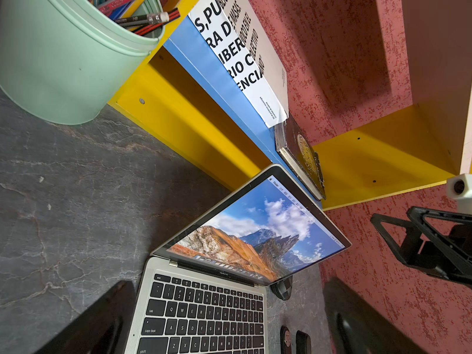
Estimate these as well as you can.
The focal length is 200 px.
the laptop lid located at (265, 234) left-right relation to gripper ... right
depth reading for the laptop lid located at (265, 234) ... 28.9 cm
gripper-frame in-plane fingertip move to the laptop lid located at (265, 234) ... right by 5.3 cm, then down by 11.3 cm
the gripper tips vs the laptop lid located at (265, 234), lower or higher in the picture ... lower
